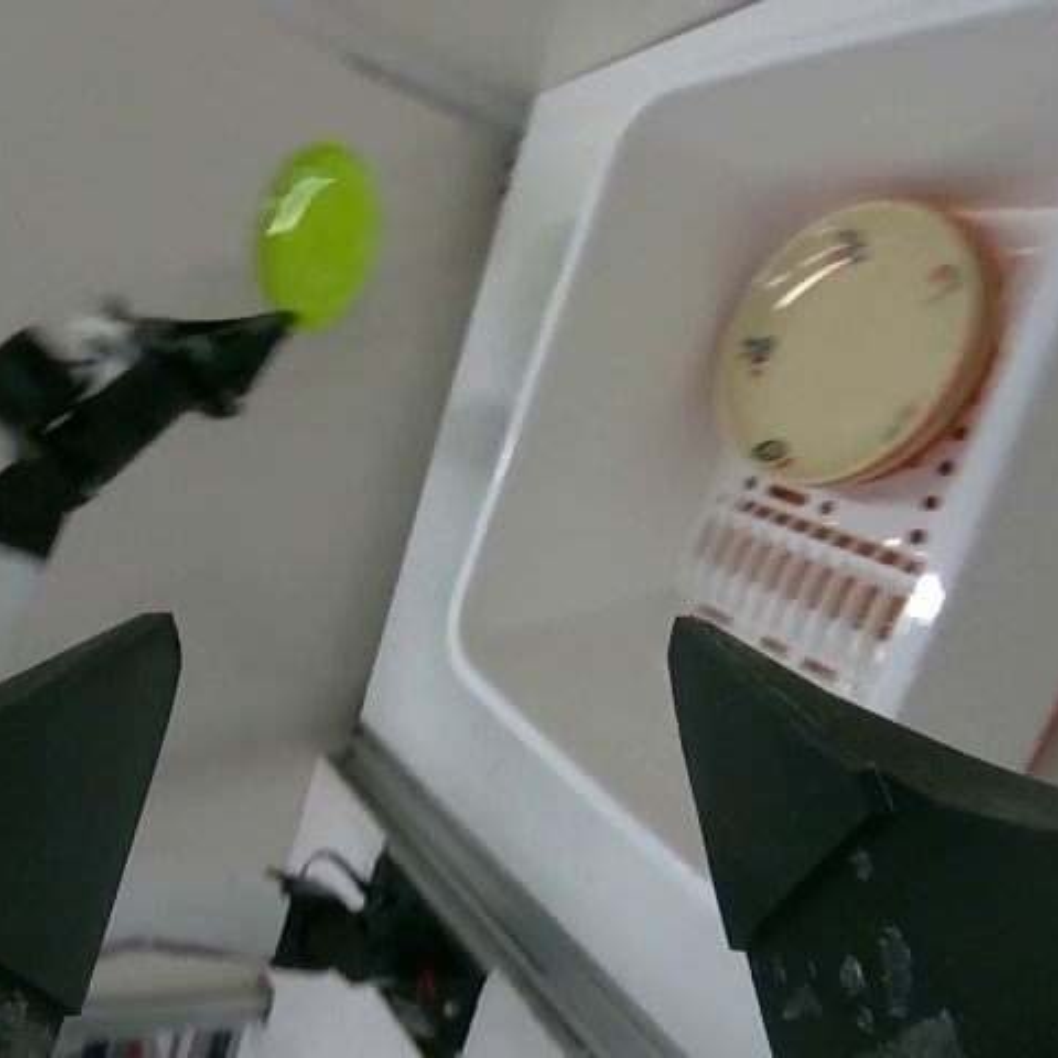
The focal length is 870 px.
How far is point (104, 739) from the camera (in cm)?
11.9
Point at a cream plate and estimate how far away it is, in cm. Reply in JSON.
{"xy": [858, 336], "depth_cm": 45.2}
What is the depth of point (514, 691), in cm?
47.1
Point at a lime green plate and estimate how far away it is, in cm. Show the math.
Pixel: (318, 225)
Endpoints: (318, 144), (318, 327)
Size in pixels = 327 - 144 = 183 px
Actual size ≈ 14.4 cm
Distance = focal length · actual size / size in pixels = 870 · 14.4 / 183 = 68.5 cm
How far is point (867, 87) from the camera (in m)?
0.369
